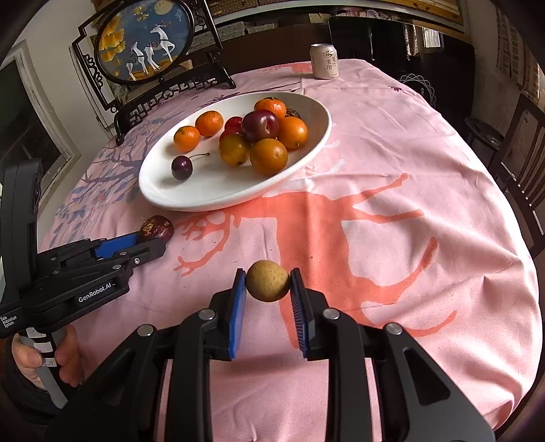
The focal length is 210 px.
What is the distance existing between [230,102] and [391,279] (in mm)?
347

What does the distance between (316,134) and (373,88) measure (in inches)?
9.34

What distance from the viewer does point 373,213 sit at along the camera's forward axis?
0.16m

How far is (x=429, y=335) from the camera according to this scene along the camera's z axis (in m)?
0.09

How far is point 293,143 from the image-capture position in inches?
8.39

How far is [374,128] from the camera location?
0.23 meters

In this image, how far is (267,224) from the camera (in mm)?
181

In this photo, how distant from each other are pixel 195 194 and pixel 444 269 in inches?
9.69

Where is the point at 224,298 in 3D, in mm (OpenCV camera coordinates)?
(-21, 36, 93)

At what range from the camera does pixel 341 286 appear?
0.14 m

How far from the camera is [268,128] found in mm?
194

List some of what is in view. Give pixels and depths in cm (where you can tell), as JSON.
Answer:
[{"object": "drink can", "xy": [325, 61], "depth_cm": 36.0}, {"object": "small tan round fruit", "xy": [267, 280], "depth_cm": 10.9}, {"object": "dark stand", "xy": [149, 44]}, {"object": "dark brown wrinkled fruit", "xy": [157, 228], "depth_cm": 18.2}, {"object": "white plate", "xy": [211, 190], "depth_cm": 21.7}]

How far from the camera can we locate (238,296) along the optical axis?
3.61 inches

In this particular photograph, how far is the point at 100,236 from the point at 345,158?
1.119 feet

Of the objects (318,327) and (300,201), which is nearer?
(318,327)

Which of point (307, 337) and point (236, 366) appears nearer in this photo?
point (307, 337)

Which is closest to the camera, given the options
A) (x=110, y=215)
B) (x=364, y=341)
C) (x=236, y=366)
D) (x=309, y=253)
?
(x=364, y=341)

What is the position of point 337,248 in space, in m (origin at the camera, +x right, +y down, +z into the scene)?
(0.051, 0.019, 0.152)
